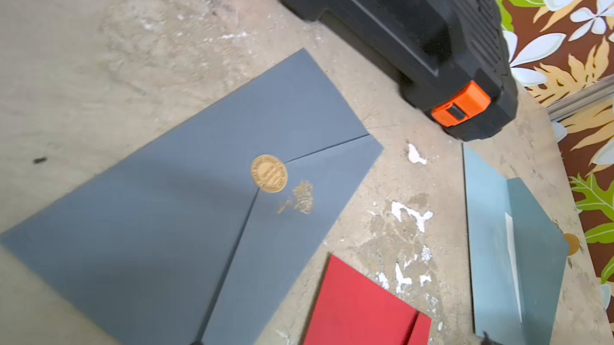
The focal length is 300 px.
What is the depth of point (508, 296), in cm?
34.2
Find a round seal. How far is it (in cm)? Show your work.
Position in the image: (268, 170)
Edge pixels: (269, 155), (269, 192)
Span in the image = 192 - 155 = 37 px
Actual span ~ 2.4 cm
Distance = focal length * actual span / span in the image = 300 * 2.4 / 37 = 19.5 cm
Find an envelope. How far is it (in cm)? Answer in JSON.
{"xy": [175, 252], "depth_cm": 14.9}
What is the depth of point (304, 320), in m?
0.183
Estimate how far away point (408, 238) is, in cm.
26.8
